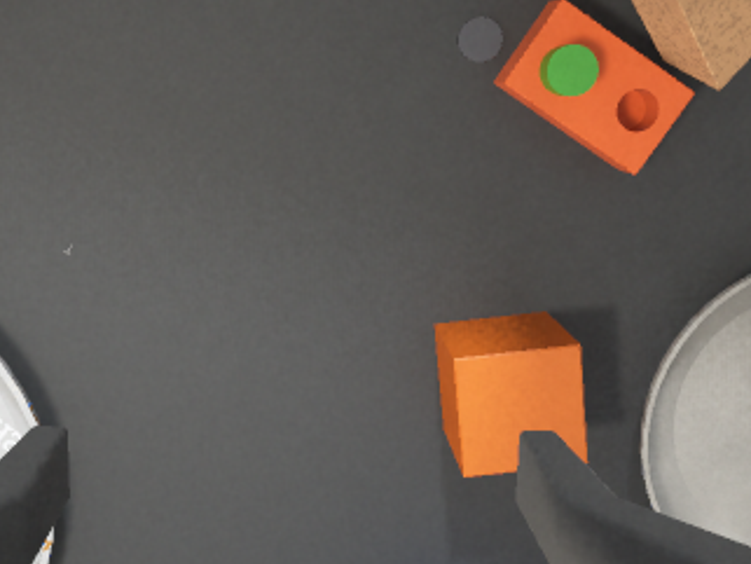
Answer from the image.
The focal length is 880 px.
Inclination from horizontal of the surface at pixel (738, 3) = 39°
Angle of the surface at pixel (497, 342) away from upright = 1°
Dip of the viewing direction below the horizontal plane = 76°
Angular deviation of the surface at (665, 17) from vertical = 0°
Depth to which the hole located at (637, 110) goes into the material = 16 millimeters
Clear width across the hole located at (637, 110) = 20 millimeters
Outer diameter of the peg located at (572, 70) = 23 millimeters
